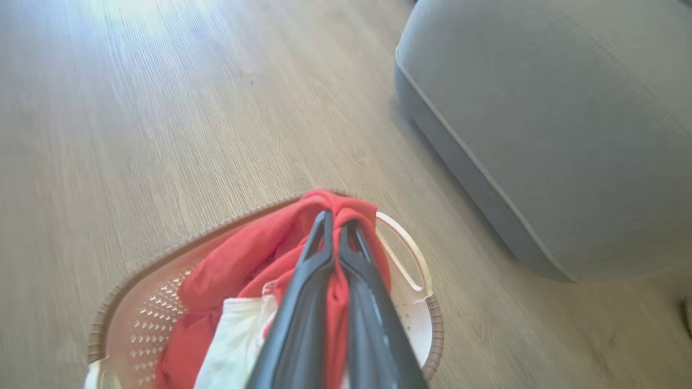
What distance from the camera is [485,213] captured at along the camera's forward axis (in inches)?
20.52

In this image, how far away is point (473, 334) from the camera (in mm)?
450

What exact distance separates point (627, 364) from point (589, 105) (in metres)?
0.568

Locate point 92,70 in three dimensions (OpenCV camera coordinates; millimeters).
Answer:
(-480, -224, 485)

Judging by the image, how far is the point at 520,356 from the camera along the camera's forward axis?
453 millimetres

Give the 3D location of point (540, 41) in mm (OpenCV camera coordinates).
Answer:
(265, -196, 344)

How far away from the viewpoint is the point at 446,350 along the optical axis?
425 millimetres

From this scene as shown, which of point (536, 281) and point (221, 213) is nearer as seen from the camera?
point (221, 213)

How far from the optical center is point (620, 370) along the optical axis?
0.488m

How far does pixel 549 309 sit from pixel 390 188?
1.307ft

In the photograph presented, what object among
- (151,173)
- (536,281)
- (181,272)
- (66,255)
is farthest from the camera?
(536,281)

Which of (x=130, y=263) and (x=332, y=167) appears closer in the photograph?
(x=130, y=263)

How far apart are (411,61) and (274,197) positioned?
374 mm

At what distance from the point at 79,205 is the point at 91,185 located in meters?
0.034

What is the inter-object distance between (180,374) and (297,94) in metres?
0.525

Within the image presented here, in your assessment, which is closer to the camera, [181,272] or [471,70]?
[181,272]

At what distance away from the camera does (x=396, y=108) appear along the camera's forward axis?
2.177 ft

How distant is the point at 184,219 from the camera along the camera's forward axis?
0.409 m

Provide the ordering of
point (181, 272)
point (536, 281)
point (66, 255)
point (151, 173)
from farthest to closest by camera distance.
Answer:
1. point (536, 281)
2. point (151, 173)
3. point (66, 255)
4. point (181, 272)

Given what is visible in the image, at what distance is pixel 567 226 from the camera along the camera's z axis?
0.381 metres

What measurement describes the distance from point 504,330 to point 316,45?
76.7 cm

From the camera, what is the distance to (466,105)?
1.492 ft

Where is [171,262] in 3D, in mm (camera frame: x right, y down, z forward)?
(-160, 70, 244)
